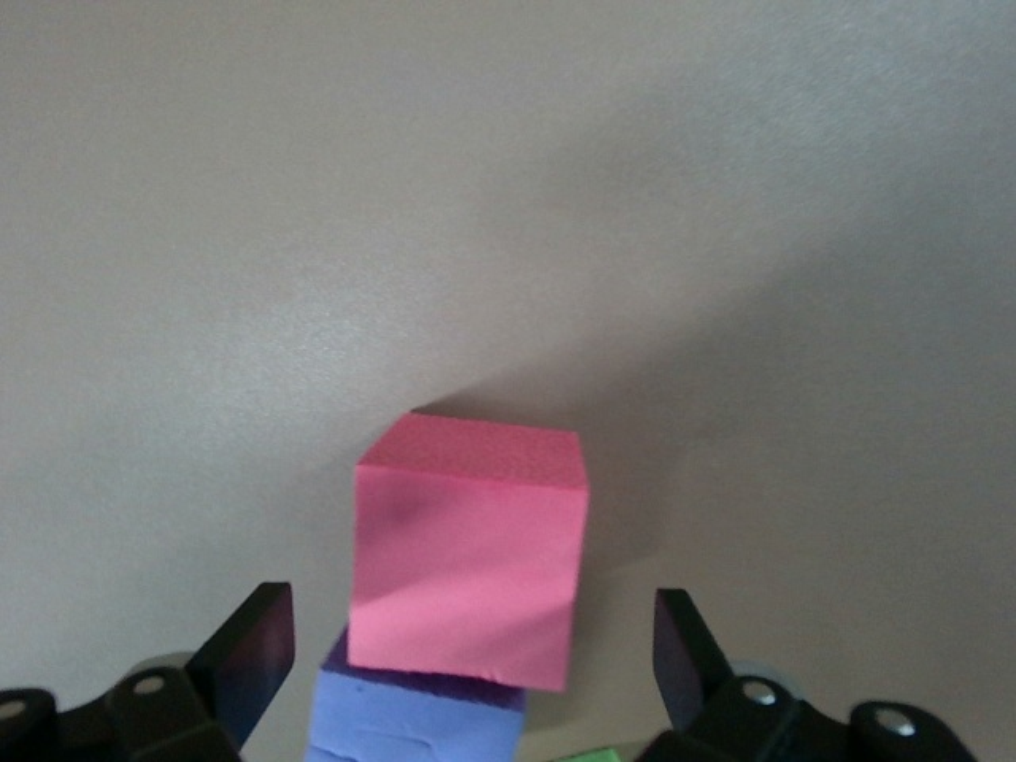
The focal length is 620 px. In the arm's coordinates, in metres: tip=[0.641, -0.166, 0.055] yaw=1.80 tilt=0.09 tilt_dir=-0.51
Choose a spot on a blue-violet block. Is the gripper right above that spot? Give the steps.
Blue-violet block: at (423, 723)
Going straight down, the gripper lands at: (474, 619)
Gap right in the image ~ -0.016 m
Gap up in the image ~ -0.033 m
Image right, in the arm's axes = (cos(yaw), sin(yaw)) = (cos(1.80), sin(1.80)) = (-0.227, 0.974)
Image up, in the arm's axes = (-sin(yaw), cos(yaw)) = (-0.974, -0.227)
Move = gap right * image right + gap up * image up = -0.016 * (-0.227, 0.974) + (-0.033) * (-0.974, -0.227) = (0.036, -0.008) m
Goal = tip + move = (0.641, -0.166) + (0.036, -0.008) = (0.677, -0.174) m
Distance to move = sqrt(0.036**2 + (-0.008)**2) = 0.037 m
Lined up (within 0.02 m)? 0.037 >= 0.02, so no
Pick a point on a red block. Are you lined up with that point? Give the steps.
Red block: at (470, 548)
Going straight down, the gripper lands at: (474, 619)
Gap right in the image ~ -0.001 m
Gap up in the image ~ 0.020 m
Image right, in the arm's axes = (cos(yaw), sin(yaw)) = (cos(1.80), sin(1.80)) = (-0.227, 0.974)
Image up, in the arm's axes = (-sin(yaw), cos(yaw)) = (-0.974, -0.227)
Move = gap right * image right + gap up * image up = -0.001 * (-0.227, 0.974) + 0.020 * (-0.974, -0.227) = (-0.019, -0.006) m
Goal = tip + move = (0.641, -0.166) + (-0.019, -0.006) = (0.622, -0.172) m
Distance to move = sqrt((-0.019)**2 + (-0.006)**2) = 0.01992 m
Lined up (within 0.02 m)? 0.01992 < 0.02, so yes
